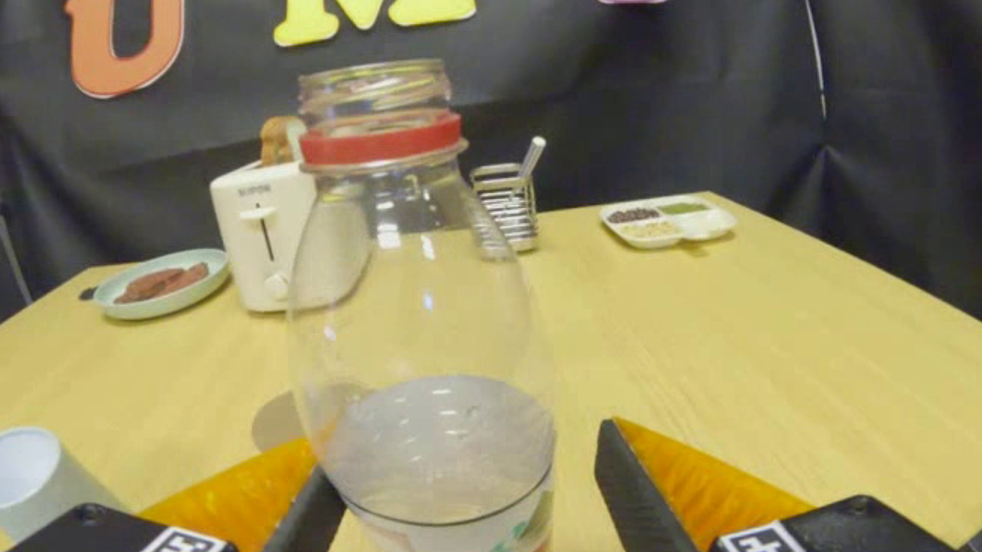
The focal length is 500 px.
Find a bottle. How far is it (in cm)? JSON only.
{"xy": [420, 362], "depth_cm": 9.4}
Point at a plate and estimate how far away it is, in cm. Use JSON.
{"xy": [681, 219], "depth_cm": 57.6}
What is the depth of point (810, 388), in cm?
26.5
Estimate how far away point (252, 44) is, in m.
0.744
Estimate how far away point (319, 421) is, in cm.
10.1
